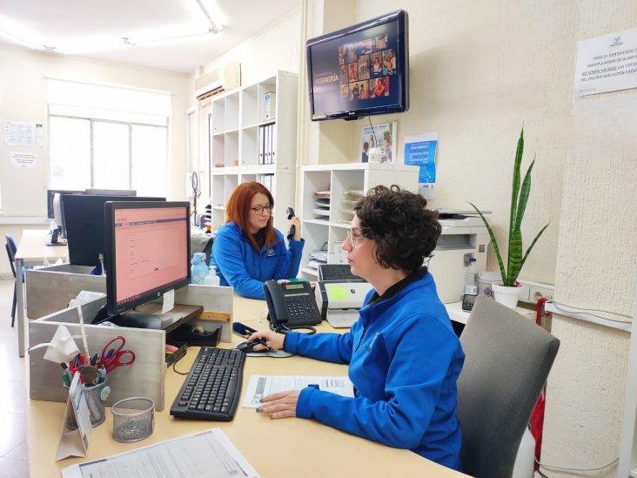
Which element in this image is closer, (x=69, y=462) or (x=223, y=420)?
(x=69, y=462)

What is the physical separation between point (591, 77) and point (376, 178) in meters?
1.19

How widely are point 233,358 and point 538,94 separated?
1953mm

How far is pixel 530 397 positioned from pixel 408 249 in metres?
0.44

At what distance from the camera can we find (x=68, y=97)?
623 centimetres

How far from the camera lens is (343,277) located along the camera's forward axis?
2.06 m

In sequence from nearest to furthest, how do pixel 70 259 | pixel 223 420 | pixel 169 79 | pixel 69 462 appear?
pixel 69 462 → pixel 223 420 → pixel 70 259 → pixel 169 79

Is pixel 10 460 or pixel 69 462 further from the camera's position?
pixel 10 460

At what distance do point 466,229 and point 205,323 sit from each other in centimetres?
138

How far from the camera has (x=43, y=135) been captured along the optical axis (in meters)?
6.02

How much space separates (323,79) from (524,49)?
1.38 meters

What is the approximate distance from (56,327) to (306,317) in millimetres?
950

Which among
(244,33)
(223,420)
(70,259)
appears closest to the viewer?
(223,420)

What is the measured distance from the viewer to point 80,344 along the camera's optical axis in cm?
110

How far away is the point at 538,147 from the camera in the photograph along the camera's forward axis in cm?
224

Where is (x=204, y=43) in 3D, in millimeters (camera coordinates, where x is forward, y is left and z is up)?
(5395, 1381, 2380)

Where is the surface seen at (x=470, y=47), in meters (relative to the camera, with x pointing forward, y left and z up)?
(2.58, -0.88, 1.11)

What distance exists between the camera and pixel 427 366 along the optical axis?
39.1 inches

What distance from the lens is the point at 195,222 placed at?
5.75 metres

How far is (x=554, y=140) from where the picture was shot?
7.11ft

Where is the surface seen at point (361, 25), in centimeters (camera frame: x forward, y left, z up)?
(278, -27, 133)

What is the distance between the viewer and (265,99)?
394 centimetres

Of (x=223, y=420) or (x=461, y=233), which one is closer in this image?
(x=223, y=420)
